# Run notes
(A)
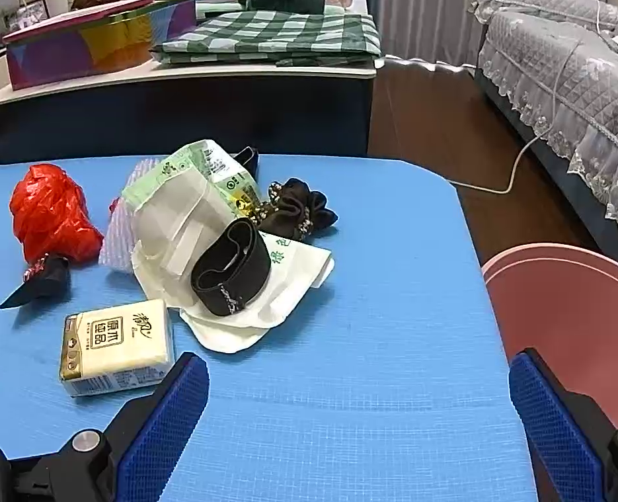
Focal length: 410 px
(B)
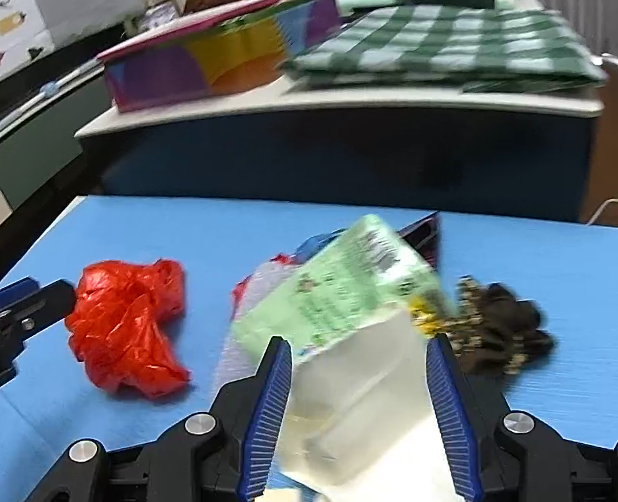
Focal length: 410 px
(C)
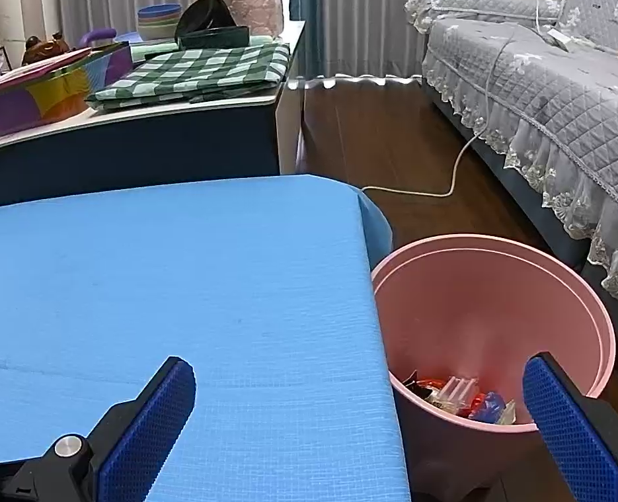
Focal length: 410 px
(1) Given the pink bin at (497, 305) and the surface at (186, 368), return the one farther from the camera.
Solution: The pink bin at (497, 305) is farther.
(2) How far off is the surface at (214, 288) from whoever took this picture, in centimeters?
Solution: 34.2cm or so.
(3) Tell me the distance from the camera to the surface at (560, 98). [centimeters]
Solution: Around 63.5cm.
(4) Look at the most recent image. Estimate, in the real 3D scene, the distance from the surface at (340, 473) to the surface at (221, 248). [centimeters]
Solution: My estimate is 24.2cm.
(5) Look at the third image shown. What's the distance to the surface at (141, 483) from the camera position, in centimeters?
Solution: Maybe 7.7cm.
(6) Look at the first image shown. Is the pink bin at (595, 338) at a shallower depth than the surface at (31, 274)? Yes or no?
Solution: no
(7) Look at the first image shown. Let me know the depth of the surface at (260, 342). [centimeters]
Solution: That's 25.7cm.
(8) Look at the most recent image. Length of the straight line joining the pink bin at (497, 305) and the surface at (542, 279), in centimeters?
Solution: Best guess: 6.9cm.
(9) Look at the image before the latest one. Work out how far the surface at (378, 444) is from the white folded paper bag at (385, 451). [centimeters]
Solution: That's roughly 0.7cm.
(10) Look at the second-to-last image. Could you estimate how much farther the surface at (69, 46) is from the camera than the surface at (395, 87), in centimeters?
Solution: About 96.4cm.
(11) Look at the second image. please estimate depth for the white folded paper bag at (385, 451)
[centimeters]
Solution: I'd estimate 18.1cm.
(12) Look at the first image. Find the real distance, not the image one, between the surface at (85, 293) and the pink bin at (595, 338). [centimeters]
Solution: I get 52.7cm.
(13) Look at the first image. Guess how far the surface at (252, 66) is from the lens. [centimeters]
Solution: It's about 40.4cm away.
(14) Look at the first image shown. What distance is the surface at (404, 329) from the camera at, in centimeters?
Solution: It's 26.3cm away.
